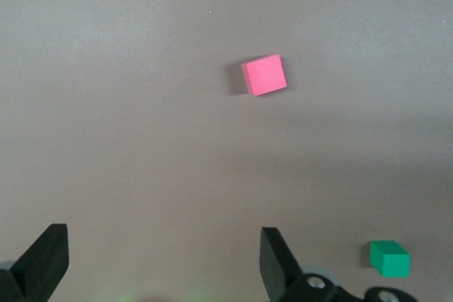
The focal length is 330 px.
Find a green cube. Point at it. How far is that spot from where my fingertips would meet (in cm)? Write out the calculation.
Where the fingertips would meet: pixel (164, 245), depth ≈ 16.4 cm
Green cube: pixel (390, 259), depth ≈ 63.4 cm
Forward = object depth - fingertip depth = 63.4 - 16.4 = 47.0 cm
Right of the fingertips ≈ 41.1 cm
Down from the fingertips ≈ 20.7 cm
Distance = √(forward² + right² + down²) = √(47.0² + 41.1² + 20.7²) = 65.8 cm
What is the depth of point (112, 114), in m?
0.654
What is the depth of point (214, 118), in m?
0.649
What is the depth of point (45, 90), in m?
0.650
